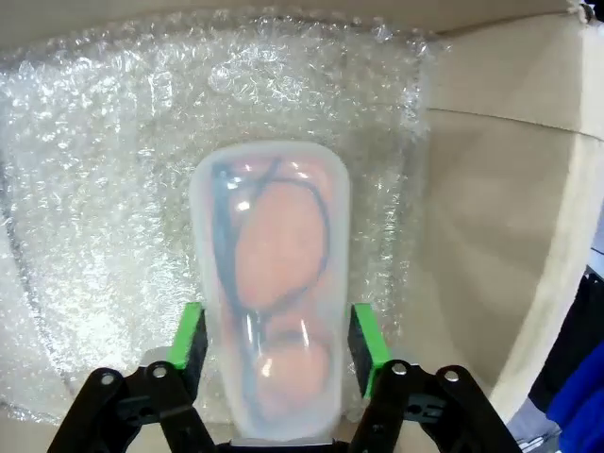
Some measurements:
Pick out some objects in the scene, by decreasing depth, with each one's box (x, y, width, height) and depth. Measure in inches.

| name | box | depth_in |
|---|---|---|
| clear bubble wrap | [0, 9, 431, 413] | 5.0 |
| cardboard box | [0, 0, 604, 420] | 3.9 |

